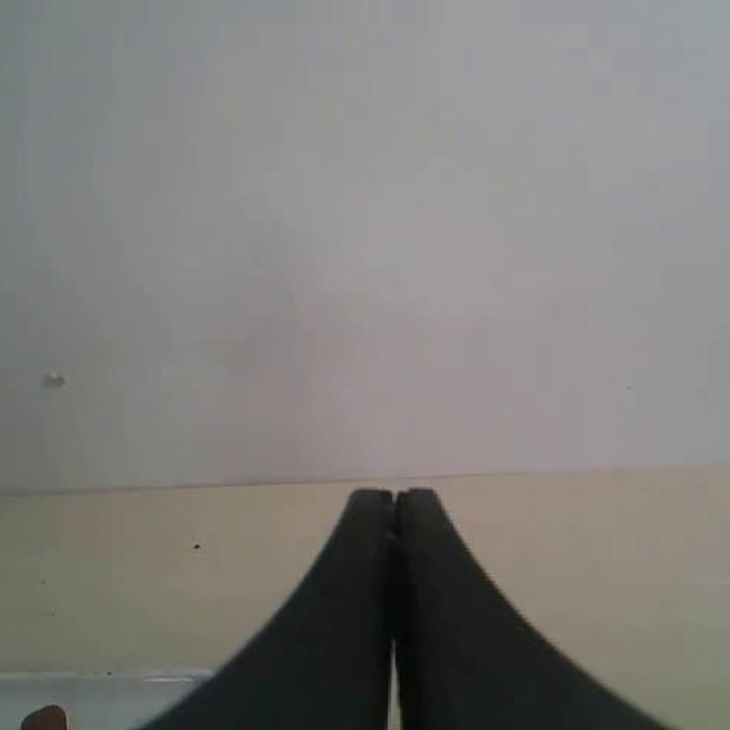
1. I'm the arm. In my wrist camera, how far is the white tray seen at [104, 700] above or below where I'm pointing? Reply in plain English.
Shift 29.7 cm down to line up.
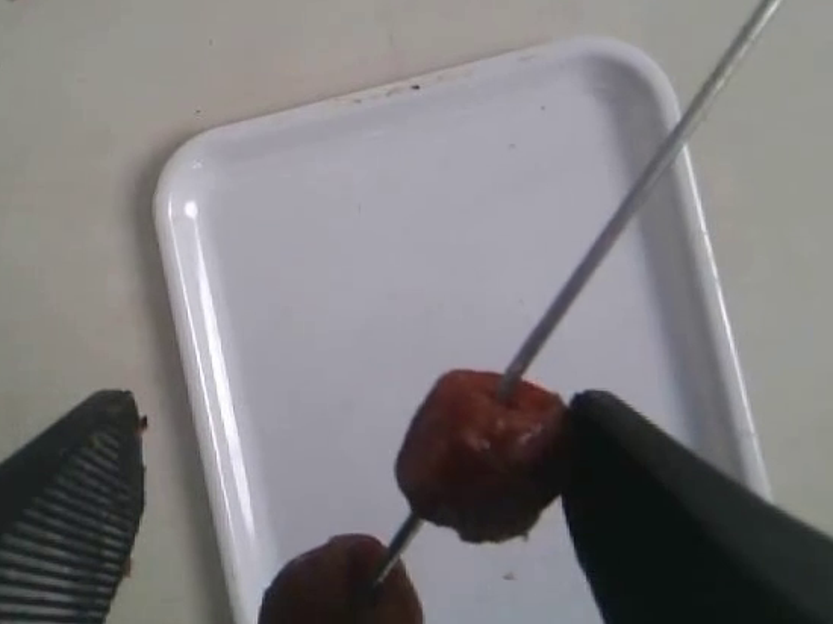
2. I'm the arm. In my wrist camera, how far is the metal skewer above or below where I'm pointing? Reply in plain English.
Shift 5.0 cm up to line up.
